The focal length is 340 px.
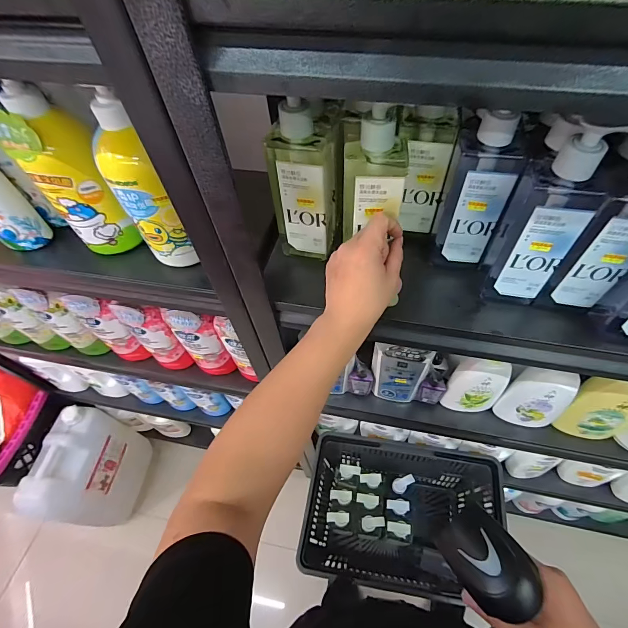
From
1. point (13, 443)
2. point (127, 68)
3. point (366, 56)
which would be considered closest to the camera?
point (366, 56)

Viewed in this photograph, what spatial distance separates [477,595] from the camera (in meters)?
0.314

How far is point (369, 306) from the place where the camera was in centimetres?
38.2

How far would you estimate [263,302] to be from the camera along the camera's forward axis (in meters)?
0.467

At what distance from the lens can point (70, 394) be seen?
126.8 centimetres

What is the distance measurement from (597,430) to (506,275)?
45.7 cm

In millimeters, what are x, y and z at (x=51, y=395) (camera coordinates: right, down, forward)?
(-921, 295, 1265)

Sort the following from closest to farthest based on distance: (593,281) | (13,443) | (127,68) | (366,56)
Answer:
(366,56)
(127,68)
(593,281)
(13,443)

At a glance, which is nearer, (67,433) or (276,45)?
(276,45)

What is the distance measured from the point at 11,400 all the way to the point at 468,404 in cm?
145.2

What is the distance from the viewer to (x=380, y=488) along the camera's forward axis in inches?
35.05

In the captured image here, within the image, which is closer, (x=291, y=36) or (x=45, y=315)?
(x=291, y=36)

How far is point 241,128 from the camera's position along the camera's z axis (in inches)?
18.99

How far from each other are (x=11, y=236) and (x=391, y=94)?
0.593 metres

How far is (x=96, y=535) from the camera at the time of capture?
5.876 ft

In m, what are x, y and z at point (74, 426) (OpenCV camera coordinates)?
(-0.818, 0.396, 1.223)

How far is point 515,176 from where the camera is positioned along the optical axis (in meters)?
0.368

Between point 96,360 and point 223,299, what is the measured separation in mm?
667

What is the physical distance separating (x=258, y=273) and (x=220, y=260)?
0.048 meters

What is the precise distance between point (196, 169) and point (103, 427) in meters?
1.201

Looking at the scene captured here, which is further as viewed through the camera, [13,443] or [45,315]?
[13,443]

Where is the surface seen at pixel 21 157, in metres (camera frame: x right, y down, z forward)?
(-0.336, -0.179, 0.436)

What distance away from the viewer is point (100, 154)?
0.406m
